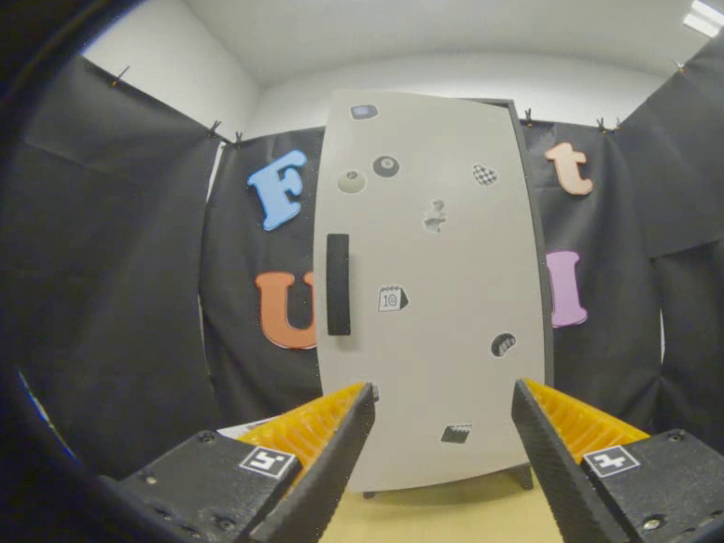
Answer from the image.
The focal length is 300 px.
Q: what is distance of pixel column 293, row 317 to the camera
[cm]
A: 104.5 cm or so.
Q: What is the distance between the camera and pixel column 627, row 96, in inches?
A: Depth: 42.0 in.
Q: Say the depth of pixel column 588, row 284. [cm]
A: It's 85.1 cm away.
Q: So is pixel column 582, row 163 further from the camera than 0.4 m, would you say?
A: yes
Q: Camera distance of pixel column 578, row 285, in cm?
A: Around 85.9 cm.
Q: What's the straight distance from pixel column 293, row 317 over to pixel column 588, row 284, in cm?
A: I'd say 107.2 cm.
